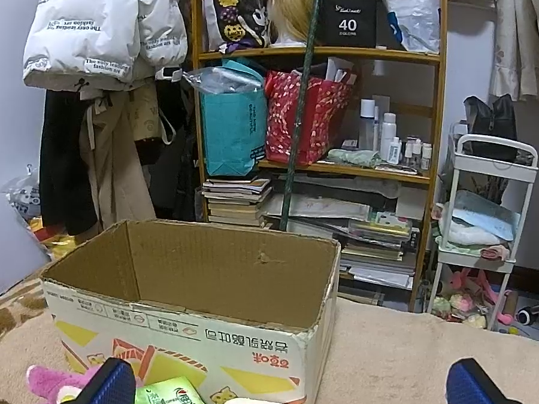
distance from the black box @ (x=347, y=12) to the cardboard box @ (x=224, y=282)? Tell me briefly.
79 cm or so.
Please tell me whether the cardboard box @ (x=224, y=282) or the bag @ (x=234, y=118) is farther from the camera. Answer in a sentence.
That would be the bag.
What depth does the camera see the black box @ (x=347, y=12) at? Tell me briefly.
Approximately 79 cm.
